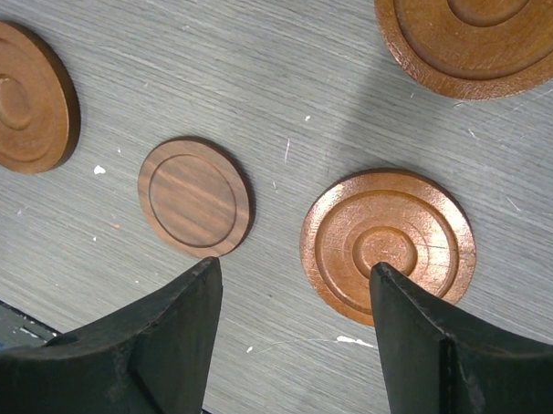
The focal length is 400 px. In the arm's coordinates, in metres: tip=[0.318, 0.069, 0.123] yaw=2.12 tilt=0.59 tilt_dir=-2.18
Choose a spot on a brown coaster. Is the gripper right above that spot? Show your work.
Brown coaster: pixel (13, 95)
Going straight down, the gripper lands at: (340, 195)
Error right in the image: about -0.247 m
Error up in the image: about 0.058 m
Image right, in the arm's axes = (cos(yaw), sin(yaw)) = (cos(2.12), sin(2.12)) = (-0.522, 0.853)
Image up, in the arm's axes = (-sin(yaw), cos(yaw)) = (-0.853, -0.522)
Move = error right * image right + error up * image up = -0.247 * (-0.522, 0.853) + 0.058 * (-0.853, -0.522) = (0.079, -0.241) m
Target = tip + move = (0.318, 0.069) + (0.079, -0.241) = (0.397, -0.172) m
Distance to move = sqrt(0.079^2 + (-0.241)^2) = 0.254 m
Lined up (within 0.02 m)? 0.254 >= 0.02, so no
